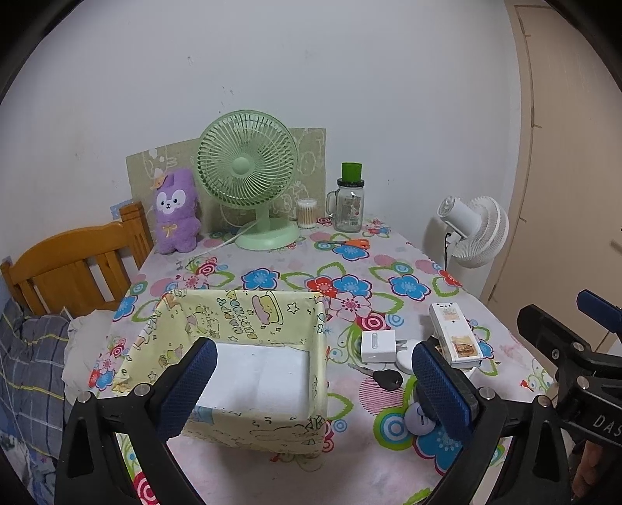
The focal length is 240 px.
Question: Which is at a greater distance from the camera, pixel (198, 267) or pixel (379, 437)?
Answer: Pixel (198, 267)

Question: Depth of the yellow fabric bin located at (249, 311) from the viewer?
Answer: 276mm

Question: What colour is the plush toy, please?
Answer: Purple

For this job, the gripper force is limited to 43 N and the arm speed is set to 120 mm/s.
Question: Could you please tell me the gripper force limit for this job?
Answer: The gripper force limit is 43 N.

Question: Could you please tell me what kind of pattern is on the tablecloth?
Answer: Colourful flowers and circles

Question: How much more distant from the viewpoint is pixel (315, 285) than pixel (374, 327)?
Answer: 93mm

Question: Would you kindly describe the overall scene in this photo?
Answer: A table stands against a plain wall, holding a fan, a plush toy, a glass jar, an open bin and some small white items. There is a wooden chair or bed frame on the left and another fan near a door on the right. Dark gripper jaws reach in from the bottom of the view.

